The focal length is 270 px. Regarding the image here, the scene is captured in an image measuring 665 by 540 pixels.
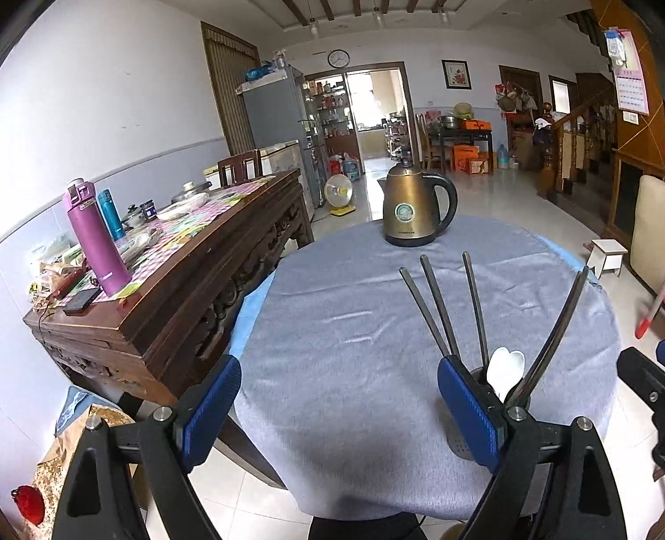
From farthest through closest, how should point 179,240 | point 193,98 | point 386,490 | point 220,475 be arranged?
point 193,98 → point 220,475 → point 179,240 → point 386,490

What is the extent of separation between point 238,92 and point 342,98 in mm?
2129

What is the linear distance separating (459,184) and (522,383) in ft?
11.74

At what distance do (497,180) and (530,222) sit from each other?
1614 mm

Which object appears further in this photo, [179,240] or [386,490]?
[179,240]

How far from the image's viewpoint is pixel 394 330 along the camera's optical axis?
0.46 metres

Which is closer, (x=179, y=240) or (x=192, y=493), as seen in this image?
(x=192, y=493)

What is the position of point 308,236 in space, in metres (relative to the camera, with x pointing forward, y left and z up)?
(1.178, 0.106, 0.147)

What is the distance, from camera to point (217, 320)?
52.4cm

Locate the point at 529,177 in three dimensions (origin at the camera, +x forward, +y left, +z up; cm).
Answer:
(320.3, -305.7, 149.4)

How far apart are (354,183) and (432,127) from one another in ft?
5.19

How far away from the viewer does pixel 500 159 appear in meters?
3.72

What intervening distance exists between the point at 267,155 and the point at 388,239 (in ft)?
4.38

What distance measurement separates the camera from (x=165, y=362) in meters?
0.34

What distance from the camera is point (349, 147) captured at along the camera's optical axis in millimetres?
4315

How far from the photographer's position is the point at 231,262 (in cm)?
57.4

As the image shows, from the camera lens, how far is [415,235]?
0.69 m

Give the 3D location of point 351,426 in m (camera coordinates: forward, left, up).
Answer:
(0.313, -0.025, -0.206)

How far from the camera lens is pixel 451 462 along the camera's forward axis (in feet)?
0.77

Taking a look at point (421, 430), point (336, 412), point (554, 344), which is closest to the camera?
point (554, 344)

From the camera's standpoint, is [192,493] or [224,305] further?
[224,305]

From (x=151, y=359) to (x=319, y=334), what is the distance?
0.30 meters

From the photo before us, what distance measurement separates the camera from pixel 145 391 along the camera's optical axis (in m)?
0.38
